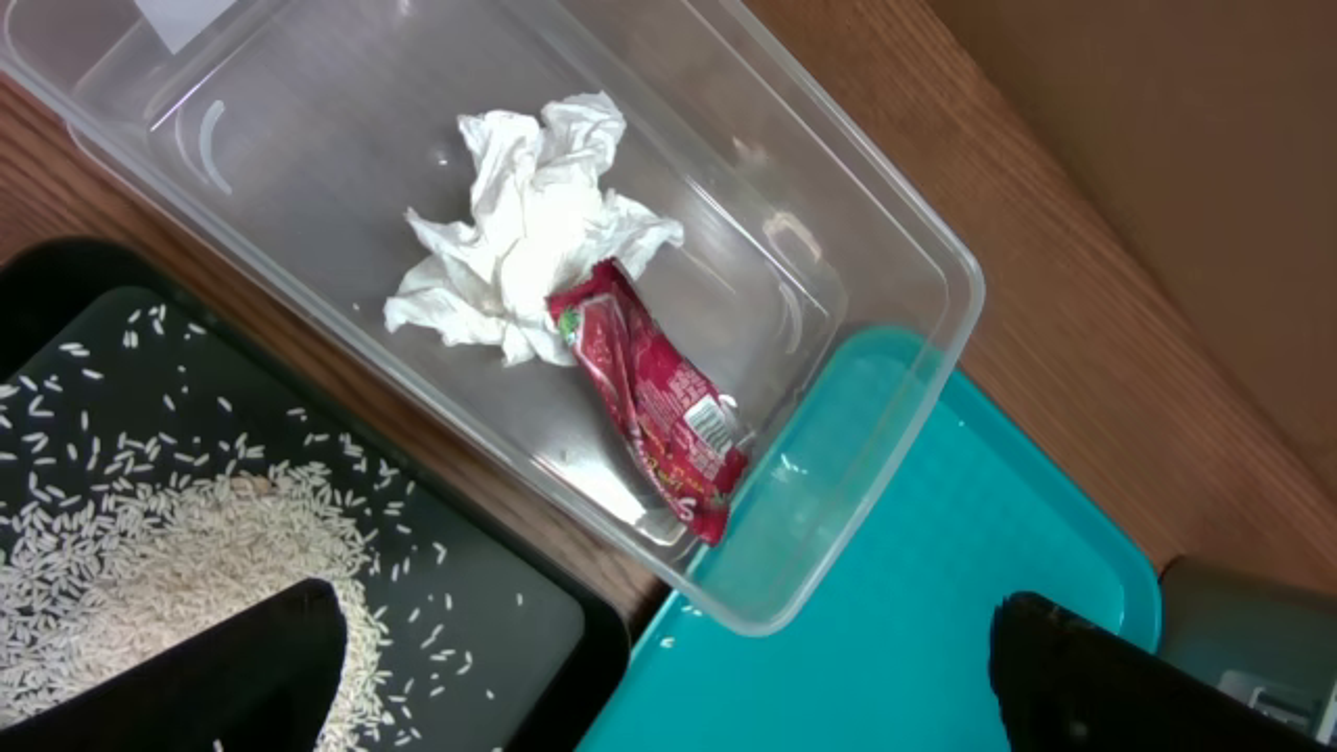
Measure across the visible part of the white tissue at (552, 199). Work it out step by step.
True size ≈ 12.5 cm
Edge pixels: (506, 361), (583, 94)
Size in pixels = √((583 - 506)² + (361 - 94)²) = 278 px
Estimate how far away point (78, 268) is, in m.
0.259
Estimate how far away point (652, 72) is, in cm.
33.3
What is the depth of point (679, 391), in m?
0.320
